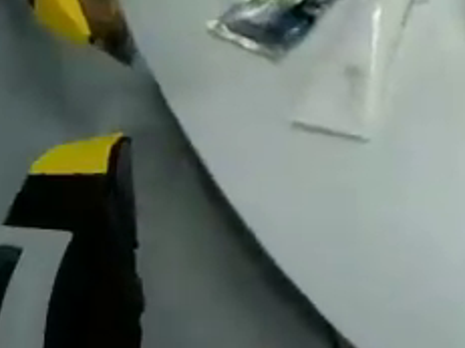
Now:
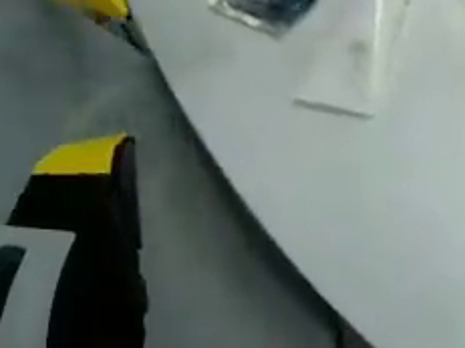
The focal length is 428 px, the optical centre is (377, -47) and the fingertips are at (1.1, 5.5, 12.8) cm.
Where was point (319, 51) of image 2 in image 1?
[316, 74]
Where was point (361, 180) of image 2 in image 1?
[357, 202]
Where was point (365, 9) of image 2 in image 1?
[362, 31]
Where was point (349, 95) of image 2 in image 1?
[345, 119]
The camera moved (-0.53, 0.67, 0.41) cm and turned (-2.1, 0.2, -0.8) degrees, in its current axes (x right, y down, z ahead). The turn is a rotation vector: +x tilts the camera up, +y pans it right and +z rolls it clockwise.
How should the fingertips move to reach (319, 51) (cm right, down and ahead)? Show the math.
Same point in image 1: (316, 74)
Lens distortion: small
Without the rotation = (316, 74) rotated by (2.1, -0.2, 0.8) degrees = (314, 56)
Disparity in x = 314 - 319 = -5 px, too small to triangulate
Depth ≈ 32.8 cm
Right of the camera ≈ -4.6 cm
Down from the camera ≈ 7.7 cm
Offset = (right, down, depth) - fingertips = (-4.6, 7.7, 32.8) - (1.1, 5.5, 12.8) = (-5.7, 2.2, 20.0) cm
Between the fingers? no
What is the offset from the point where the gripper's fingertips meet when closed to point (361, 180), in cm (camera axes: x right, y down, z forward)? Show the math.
Same point in image 1: (357, 202)
Lens distortion: too large to triangulate
Depth ≈ 23.2 cm
Right of the camera ≈ -0.9 cm
Down from the camera ≈ 13.7 cm
Offset = (right, down, depth) - fingertips = (-0.9, 13.7, 23.2) - (1.1, 5.5, 12.8) = (-2.0, 8.2, 10.4) cm
Between the fingers? no
